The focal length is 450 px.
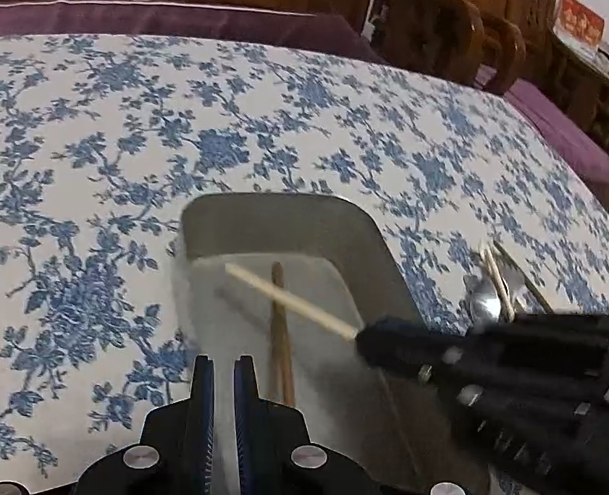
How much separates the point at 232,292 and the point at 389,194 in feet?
0.657

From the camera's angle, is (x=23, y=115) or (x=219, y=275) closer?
(x=219, y=275)

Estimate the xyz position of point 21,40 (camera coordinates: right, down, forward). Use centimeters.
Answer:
(-36.2, -28.4, 45.8)

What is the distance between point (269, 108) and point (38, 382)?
364 millimetres

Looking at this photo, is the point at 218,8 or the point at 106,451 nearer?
the point at 106,451

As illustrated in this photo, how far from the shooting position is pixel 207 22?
0.926m

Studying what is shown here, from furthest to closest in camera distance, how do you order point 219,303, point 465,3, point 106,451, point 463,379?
point 465,3 → point 219,303 → point 106,451 → point 463,379

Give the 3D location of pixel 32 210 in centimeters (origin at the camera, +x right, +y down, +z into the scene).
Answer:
(-19.2, -2.8, 27.5)

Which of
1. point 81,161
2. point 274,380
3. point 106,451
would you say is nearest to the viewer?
point 106,451

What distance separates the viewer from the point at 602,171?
1073 mm

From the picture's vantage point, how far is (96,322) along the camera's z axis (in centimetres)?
23.4

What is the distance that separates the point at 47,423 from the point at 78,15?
0.977m

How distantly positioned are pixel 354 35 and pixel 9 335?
44.73 inches

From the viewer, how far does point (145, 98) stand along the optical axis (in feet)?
1.372

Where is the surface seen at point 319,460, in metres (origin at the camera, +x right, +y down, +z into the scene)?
(0.004, 0.041, 0.079)

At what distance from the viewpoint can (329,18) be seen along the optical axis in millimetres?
1161

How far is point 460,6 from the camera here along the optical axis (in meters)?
0.767

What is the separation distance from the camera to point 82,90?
1.317ft

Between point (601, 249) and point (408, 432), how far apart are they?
0.434 m

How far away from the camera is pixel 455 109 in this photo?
0.637 metres

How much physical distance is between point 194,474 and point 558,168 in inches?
28.55

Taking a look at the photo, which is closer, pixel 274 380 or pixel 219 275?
pixel 274 380

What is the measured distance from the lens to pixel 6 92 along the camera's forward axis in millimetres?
368
